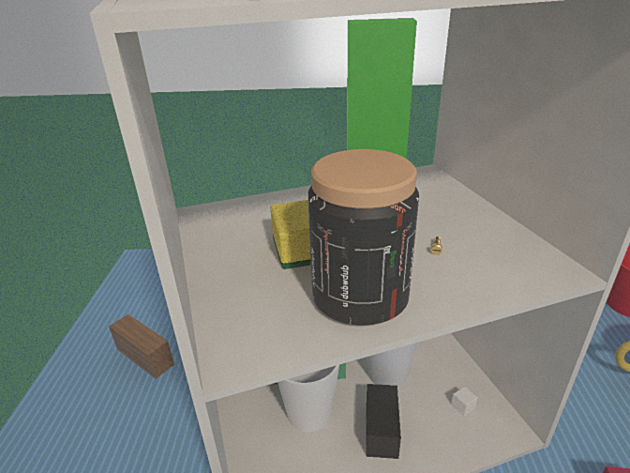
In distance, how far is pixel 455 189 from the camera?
56.3 centimetres

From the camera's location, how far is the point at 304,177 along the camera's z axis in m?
2.924

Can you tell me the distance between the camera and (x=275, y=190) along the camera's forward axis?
109.56 inches

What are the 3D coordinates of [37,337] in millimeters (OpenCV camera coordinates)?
(-1072, 389, 1739)

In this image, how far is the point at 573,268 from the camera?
1.361ft

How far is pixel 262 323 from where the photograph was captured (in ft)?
1.202

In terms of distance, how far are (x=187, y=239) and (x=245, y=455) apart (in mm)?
259

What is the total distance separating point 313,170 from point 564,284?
0.817ft

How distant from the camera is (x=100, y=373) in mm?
643

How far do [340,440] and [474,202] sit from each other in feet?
1.062

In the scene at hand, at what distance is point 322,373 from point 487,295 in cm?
25.4

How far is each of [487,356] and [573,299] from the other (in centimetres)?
18.8

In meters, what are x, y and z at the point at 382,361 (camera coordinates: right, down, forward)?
(0.084, 0.156, 0.561)

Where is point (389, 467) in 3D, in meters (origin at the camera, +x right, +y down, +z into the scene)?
(0.083, 0.258, 0.502)

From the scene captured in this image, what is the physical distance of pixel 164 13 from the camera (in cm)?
19.0

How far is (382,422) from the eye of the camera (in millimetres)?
506

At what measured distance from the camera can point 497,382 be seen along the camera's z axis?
1.921 feet
